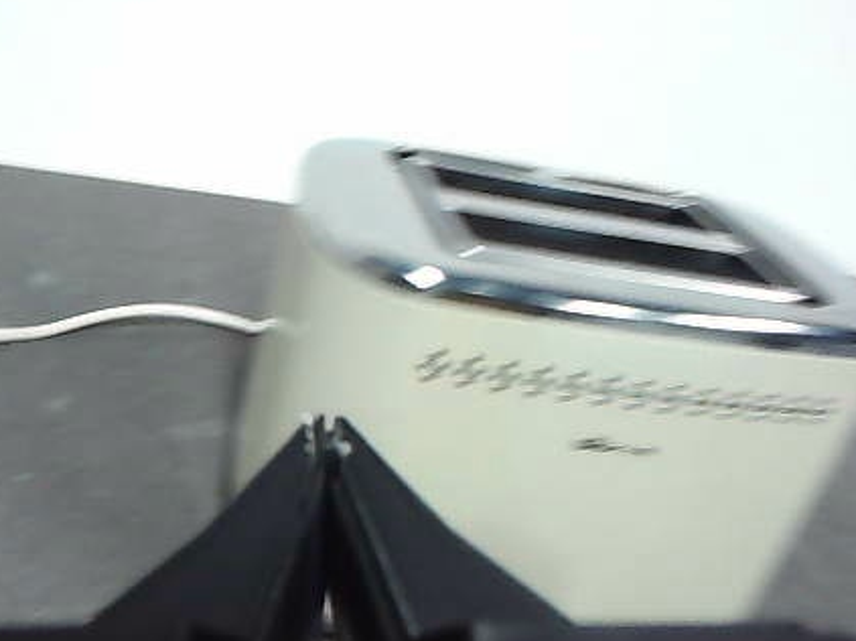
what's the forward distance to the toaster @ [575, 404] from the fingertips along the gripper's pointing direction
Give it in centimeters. 18.4
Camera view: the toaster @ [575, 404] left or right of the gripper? right
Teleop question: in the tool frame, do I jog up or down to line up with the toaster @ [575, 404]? down
